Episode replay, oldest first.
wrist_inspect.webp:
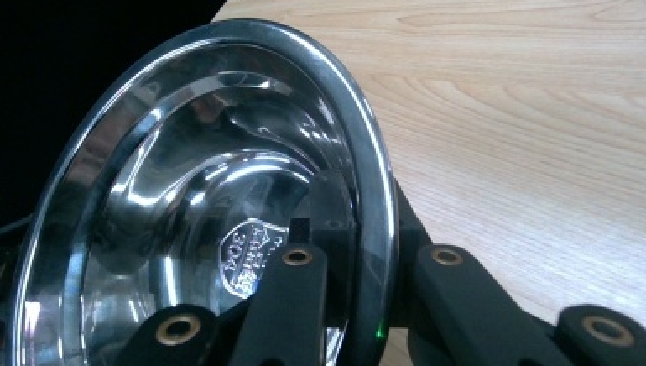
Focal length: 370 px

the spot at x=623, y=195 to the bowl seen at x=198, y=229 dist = 7 inches
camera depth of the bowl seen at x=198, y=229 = 7 inches
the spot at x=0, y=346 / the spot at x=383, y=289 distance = 11 inches
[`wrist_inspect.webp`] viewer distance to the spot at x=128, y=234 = 7 inches
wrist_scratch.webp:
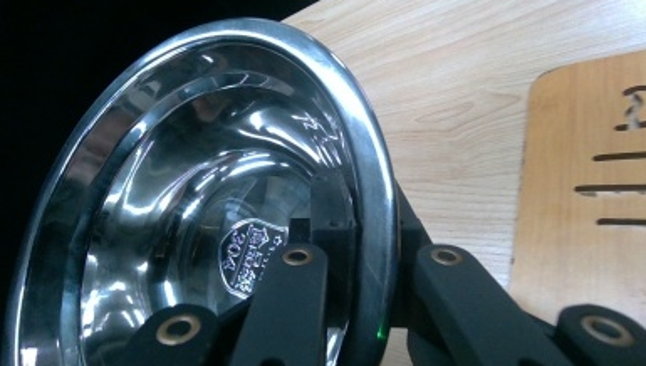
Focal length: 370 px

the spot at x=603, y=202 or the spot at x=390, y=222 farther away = the spot at x=603, y=202
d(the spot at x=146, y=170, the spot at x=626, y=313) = 8 inches
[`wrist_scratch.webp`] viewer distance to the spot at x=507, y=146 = 7 inches
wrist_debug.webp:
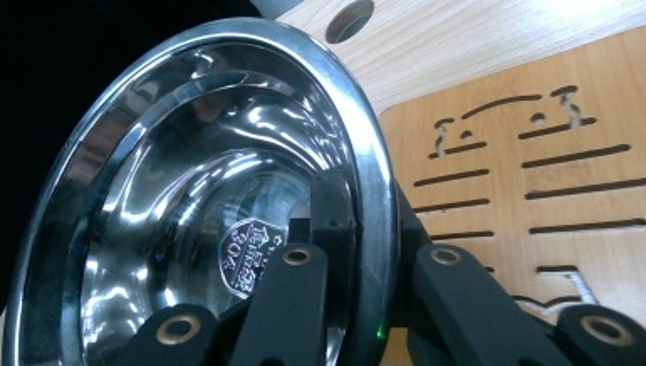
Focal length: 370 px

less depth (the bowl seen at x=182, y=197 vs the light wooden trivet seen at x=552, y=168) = the light wooden trivet
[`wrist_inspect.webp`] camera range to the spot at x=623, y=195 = 6 inches
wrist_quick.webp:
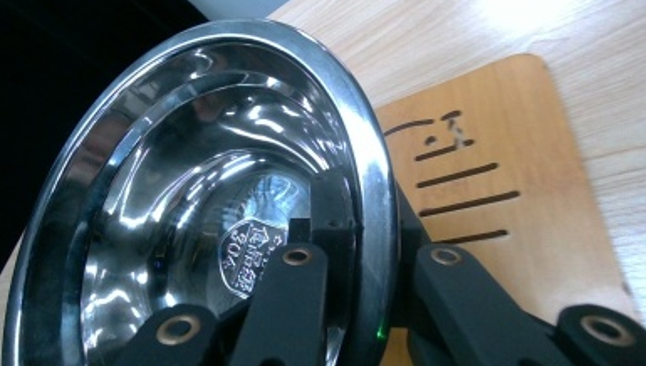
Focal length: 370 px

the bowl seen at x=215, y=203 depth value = 7 inches
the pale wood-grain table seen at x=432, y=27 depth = 9 inches
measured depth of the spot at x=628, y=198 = 5 inches
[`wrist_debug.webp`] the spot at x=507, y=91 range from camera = 7 inches
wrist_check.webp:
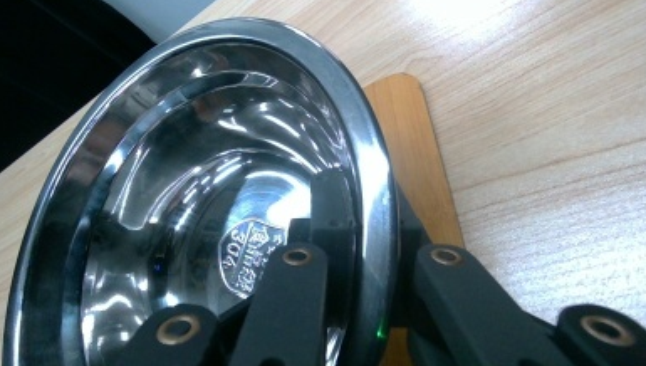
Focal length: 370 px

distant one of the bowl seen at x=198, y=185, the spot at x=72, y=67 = the spot at x=72, y=67
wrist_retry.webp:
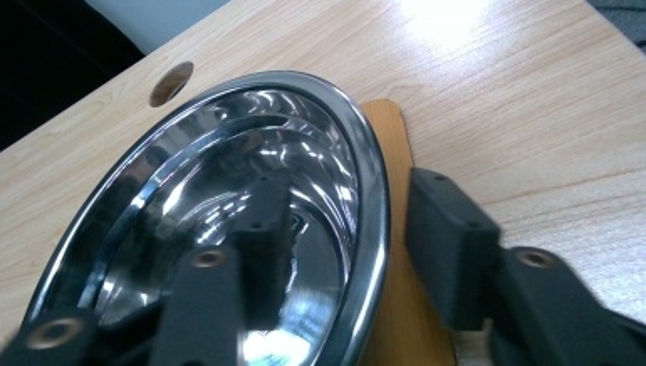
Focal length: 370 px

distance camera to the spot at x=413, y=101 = 6 inches
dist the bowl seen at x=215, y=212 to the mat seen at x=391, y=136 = 3 inches
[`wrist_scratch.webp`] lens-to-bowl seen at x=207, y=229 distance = 7 inches
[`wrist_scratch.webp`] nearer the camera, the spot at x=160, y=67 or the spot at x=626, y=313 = the spot at x=626, y=313
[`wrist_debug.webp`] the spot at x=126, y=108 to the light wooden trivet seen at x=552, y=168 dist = 8 inches
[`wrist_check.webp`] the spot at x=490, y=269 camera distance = 4 inches
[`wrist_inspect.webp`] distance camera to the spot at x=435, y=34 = 10 inches
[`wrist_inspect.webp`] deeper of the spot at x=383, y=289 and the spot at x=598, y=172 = the spot at x=598, y=172
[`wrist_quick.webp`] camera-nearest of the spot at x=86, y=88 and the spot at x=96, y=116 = the spot at x=96, y=116
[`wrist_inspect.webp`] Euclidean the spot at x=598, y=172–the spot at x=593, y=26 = 3 inches
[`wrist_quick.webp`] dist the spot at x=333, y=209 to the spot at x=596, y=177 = 4 inches
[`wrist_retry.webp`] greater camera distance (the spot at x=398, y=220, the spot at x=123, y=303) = the spot at x=123, y=303
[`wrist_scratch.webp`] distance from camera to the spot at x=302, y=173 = 7 inches
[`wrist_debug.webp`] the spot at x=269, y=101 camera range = 6 inches
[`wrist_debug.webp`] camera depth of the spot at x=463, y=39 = 9 inches
